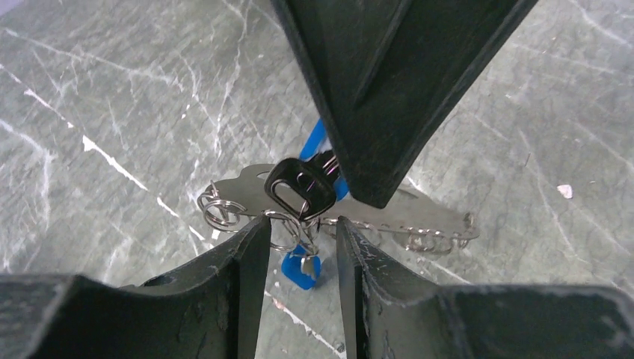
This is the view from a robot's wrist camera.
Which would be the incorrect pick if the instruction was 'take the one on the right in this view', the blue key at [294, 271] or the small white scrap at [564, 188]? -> The blue key
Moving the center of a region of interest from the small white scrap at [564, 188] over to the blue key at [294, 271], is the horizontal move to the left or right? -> Left
